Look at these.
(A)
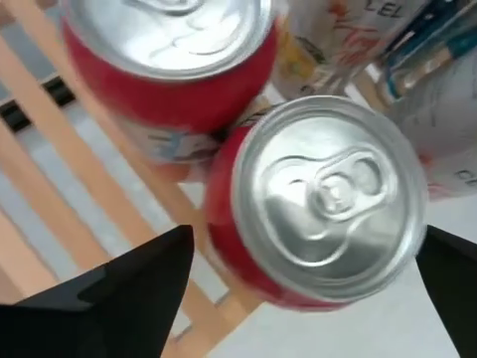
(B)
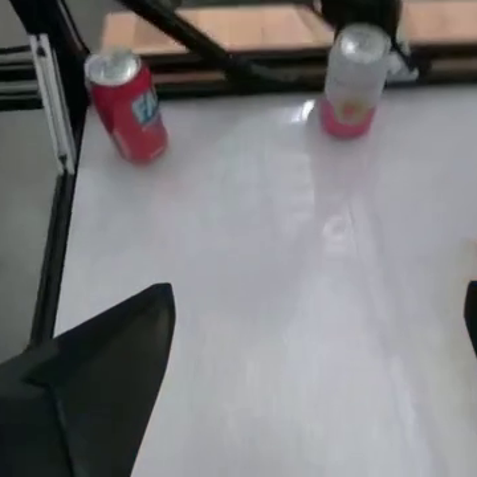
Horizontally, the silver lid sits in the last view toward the left.
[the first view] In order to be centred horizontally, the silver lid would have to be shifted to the left.
